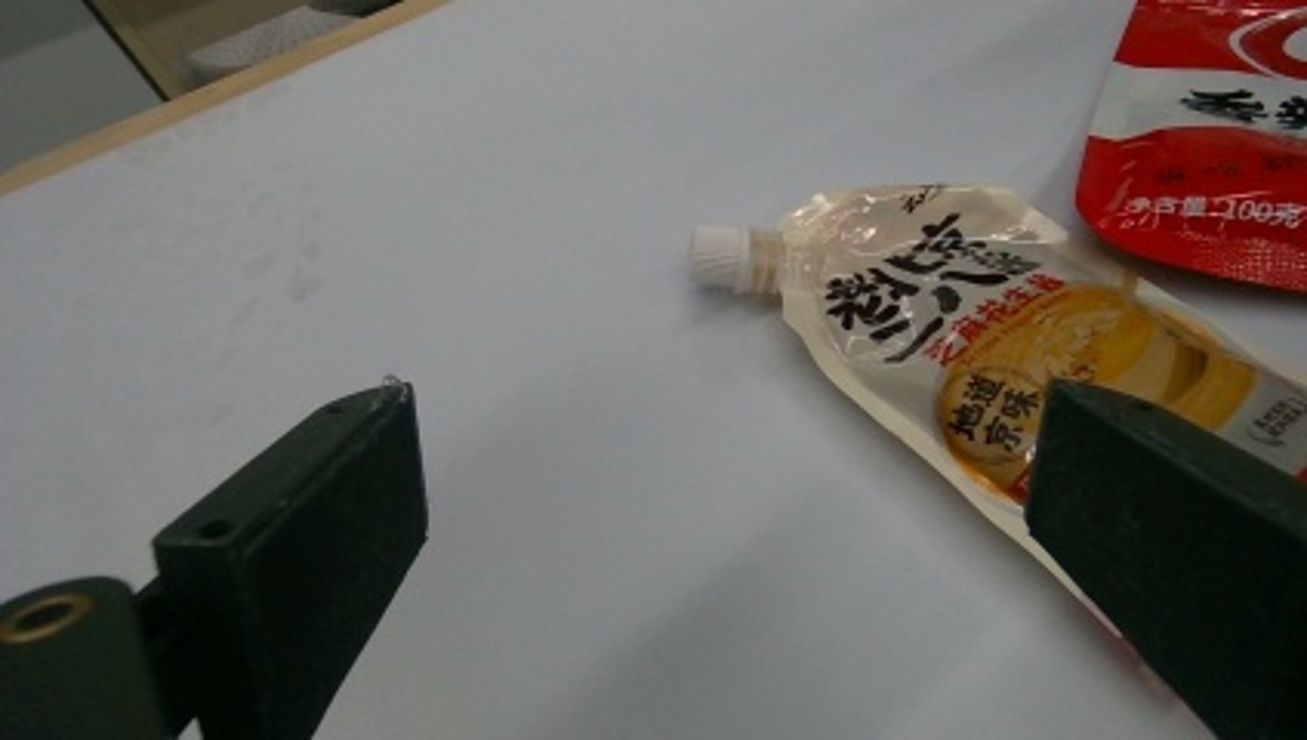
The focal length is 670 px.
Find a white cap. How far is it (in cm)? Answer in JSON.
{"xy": [719, 245], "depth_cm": 19.6}
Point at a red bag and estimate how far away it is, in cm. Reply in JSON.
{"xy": [1191, 195], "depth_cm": 17.8}
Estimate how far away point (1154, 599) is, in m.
0.074
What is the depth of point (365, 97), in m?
0.330
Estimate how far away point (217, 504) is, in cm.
6.4
